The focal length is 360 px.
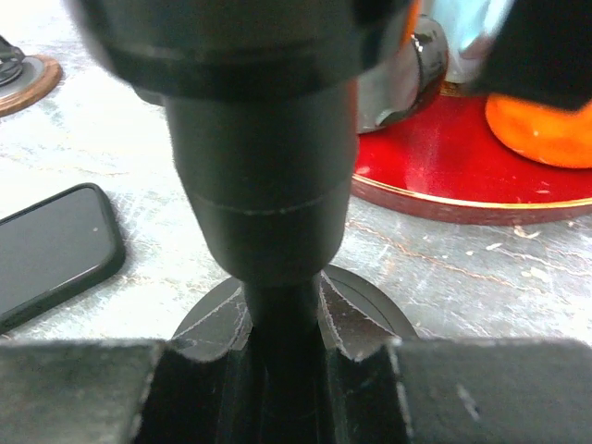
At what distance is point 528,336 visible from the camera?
15.8 centimetres

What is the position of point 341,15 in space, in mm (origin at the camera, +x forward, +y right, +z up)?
(37, 5, 21)

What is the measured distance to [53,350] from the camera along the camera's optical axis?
0.03m

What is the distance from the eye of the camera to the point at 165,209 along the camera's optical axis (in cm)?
22.7

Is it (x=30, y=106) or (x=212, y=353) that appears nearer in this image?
(x=212, y=353)

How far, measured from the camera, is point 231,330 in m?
0.08

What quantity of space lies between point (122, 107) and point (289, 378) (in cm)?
27.9

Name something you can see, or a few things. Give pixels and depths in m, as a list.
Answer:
- phone stand (264, 213): 0.055 m

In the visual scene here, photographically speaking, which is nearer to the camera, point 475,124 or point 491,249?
point 491,249

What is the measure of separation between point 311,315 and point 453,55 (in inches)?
8.48

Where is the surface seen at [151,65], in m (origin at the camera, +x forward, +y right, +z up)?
(0.039, -0.015, 0.017)

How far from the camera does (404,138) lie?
231mm

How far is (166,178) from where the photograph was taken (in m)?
0.24

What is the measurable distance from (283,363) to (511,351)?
0.07 metres

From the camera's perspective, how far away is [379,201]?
0.20 metres

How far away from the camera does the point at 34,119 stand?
12.03 inches

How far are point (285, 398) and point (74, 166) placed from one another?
23.9 cm

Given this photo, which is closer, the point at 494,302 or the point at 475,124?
the point at 494,302
